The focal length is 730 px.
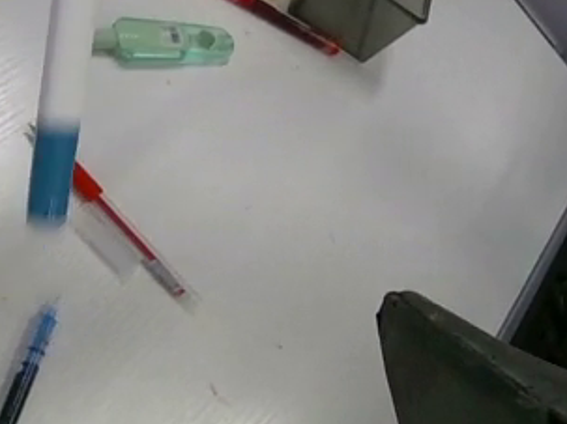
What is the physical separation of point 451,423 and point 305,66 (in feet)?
1.431

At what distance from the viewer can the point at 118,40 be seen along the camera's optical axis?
43.2 centimetres

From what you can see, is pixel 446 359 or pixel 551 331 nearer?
pixel 446 359

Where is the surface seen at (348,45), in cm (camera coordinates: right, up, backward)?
(4.7, 12.3, -55.1)

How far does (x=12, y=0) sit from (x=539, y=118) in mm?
466

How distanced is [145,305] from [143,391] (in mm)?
46

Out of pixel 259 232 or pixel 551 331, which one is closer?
pixel 259 232

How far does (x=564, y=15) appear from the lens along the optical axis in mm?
772

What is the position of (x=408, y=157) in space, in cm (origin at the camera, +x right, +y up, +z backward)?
(9.1, 4.0, -55.8)

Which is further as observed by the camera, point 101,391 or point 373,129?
point 373,129

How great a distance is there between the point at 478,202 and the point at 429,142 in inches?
2.38

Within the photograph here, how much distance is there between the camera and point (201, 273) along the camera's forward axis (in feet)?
1.382

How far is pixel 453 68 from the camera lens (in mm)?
629

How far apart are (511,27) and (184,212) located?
1.369 feet

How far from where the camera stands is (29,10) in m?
0.414

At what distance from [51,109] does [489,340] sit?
0.133m

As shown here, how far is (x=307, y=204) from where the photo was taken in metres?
0.486

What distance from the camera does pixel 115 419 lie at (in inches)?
14.27

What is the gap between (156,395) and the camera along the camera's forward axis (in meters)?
0.380

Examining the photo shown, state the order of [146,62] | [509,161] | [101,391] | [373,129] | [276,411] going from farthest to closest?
[509,161] → [373,129] → [146,62] → [276,411] → [101,391]

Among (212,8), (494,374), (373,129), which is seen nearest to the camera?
(494,374)

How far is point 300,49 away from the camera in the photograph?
0.531m

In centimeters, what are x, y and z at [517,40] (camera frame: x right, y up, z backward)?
(21.2, 15.7, -70.0)
